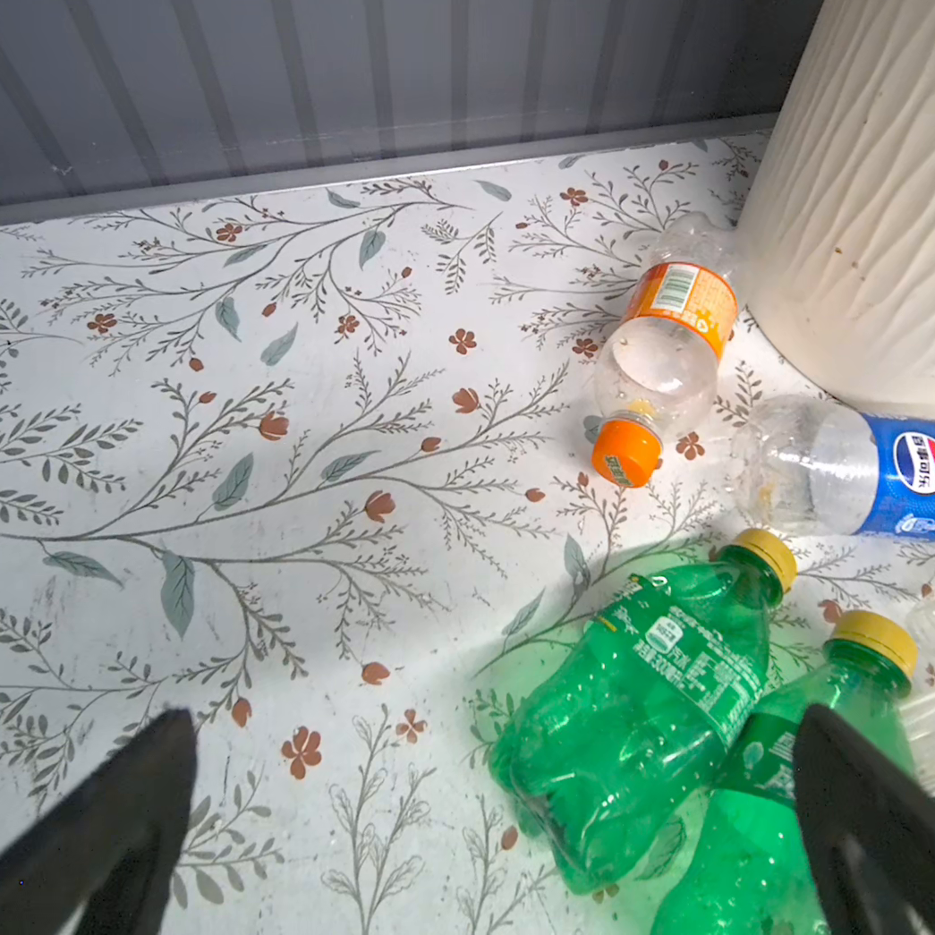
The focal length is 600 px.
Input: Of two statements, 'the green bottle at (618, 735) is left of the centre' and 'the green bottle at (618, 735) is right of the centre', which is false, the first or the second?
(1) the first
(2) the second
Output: (1)
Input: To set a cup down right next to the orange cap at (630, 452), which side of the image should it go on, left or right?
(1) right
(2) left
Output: (1)
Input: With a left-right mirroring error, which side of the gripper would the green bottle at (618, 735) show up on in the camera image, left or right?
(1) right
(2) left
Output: (2)
